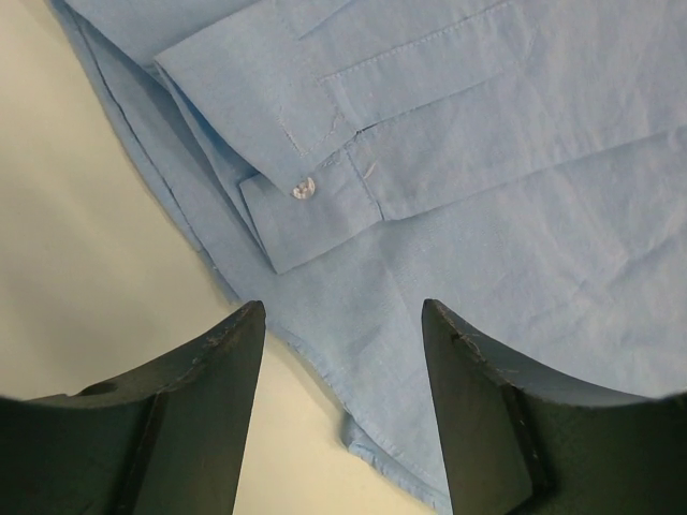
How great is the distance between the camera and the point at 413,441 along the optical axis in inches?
8.92

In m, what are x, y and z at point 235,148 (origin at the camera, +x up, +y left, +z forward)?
(0.046, 0.045, 0.173)

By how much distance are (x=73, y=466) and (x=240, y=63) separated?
169 mm

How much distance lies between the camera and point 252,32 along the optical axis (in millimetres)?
180

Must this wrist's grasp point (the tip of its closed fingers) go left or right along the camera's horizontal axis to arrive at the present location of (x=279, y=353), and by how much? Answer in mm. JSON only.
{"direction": "left", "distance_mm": 31}

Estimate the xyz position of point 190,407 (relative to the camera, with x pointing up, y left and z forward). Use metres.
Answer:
(-0.029, 0.029, 0.079)

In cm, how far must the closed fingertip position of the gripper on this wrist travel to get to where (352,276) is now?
5.8

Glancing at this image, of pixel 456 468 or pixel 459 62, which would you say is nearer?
pixel 456 468

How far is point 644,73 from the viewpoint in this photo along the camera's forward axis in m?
0.215

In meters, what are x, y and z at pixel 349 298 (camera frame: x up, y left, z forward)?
(-0.021, -0.003, 0.208)

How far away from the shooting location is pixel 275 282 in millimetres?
204

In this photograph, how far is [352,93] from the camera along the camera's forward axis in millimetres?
193

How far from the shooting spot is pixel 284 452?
0.727ft

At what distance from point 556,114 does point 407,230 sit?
9.9 centimetres

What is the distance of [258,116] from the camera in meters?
0.181

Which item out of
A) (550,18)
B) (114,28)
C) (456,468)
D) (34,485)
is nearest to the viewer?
(34,485)

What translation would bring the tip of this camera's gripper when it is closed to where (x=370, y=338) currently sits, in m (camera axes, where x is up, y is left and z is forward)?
(-0.025, -0.017, 0.063)

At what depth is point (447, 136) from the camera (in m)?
0.201

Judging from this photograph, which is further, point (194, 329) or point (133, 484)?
point (194, 329)

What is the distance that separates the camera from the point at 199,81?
0.168m

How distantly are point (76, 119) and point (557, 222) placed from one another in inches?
9.44

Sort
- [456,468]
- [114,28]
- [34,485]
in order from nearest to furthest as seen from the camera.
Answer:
[34,485], [456,468], [114,28]

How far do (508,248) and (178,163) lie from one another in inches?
6.68

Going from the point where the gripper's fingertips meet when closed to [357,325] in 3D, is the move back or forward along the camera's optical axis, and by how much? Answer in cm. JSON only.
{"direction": "forward", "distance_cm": 6.1}

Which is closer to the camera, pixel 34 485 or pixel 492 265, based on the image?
pixel 34 485

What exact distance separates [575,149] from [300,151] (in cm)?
14.6

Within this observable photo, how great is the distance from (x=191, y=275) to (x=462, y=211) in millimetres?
138
